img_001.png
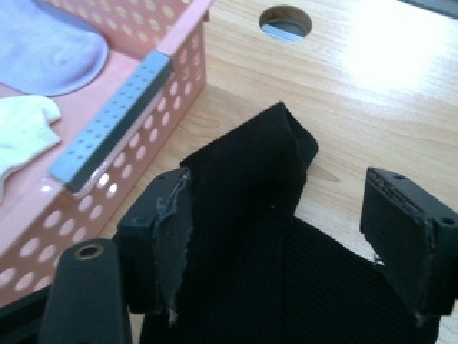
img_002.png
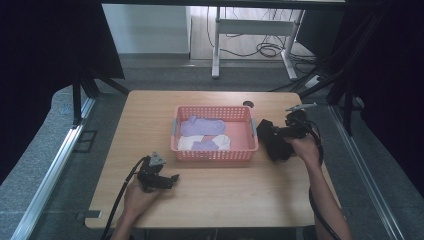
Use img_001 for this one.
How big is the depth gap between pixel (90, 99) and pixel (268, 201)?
around 4.9 cm
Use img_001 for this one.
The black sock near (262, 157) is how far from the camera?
around 19.6 cm
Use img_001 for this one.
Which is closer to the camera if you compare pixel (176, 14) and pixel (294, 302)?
pixel (294, 302)
